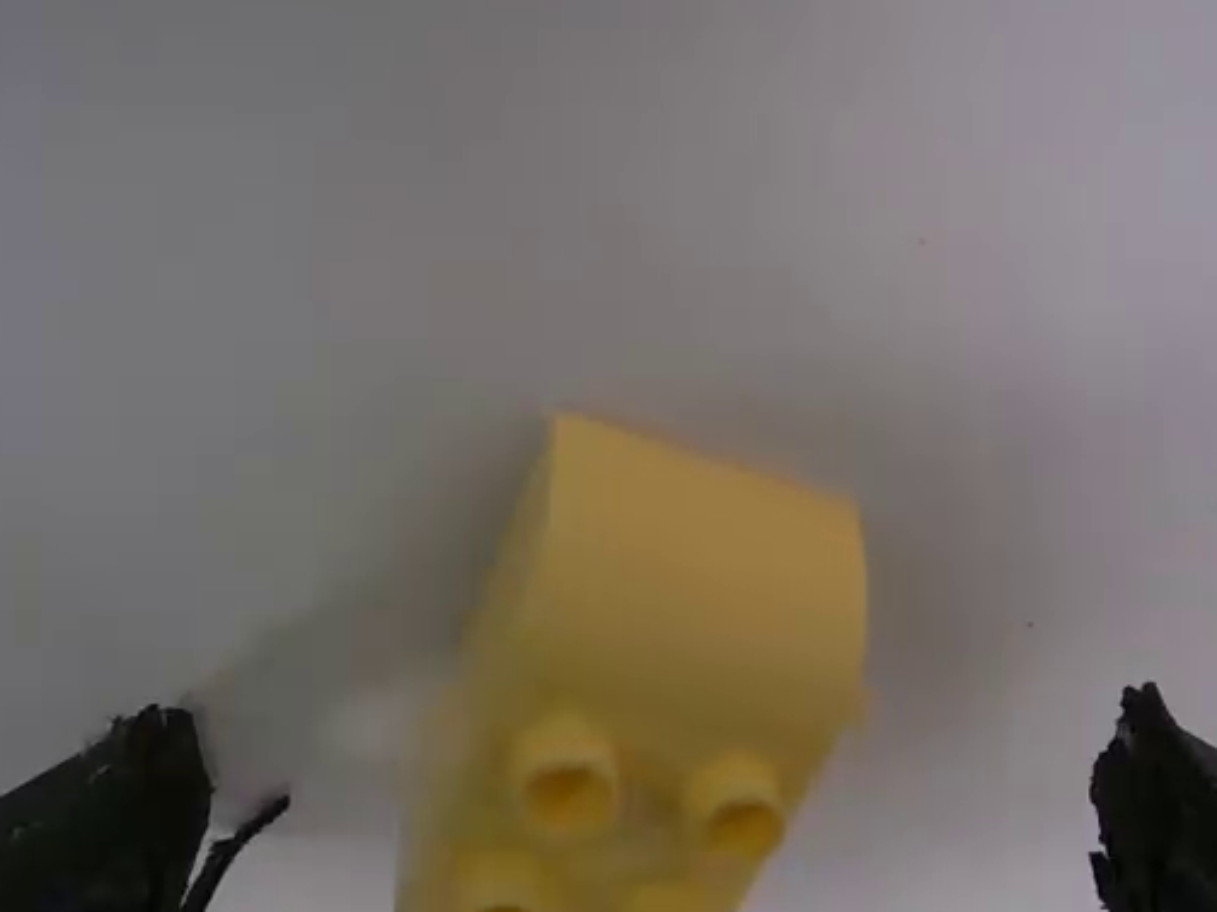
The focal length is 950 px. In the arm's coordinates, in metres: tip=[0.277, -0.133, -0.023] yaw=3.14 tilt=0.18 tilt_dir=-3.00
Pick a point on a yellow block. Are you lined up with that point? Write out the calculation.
Yellow block: at (695, 589)
Going straight down, the gripper lands at: (647, 768)
Error right in the picture ≈ 0.003 m
Error up in the picture ≈ 0.026 m
Picture right, in the arm's axes = (cos(yaw), sin(yaw)) = (cos(3.14), sin(3.14)) = (-1.000, 0.002)
Picture up, in the arm's axes = (-sin(yaw), cos(yaw)) = (-0.002, -1.000)
Move = error right × picture right + error up × picture up = 0.003 × (-1.000, 0.002) + 0.026 × (-0.002, -1.000) = (-0.003, -0.026) m
Target = tip + move = (0.277, -0.133) + (-0.003, -0.026) = (0.274, -0.159) m
Distance to move = √((-0.003)² + (-0.026)²) = 0.026 m
Lined up (within 0.02 m)? 0.026 ≥ 0.02, so no
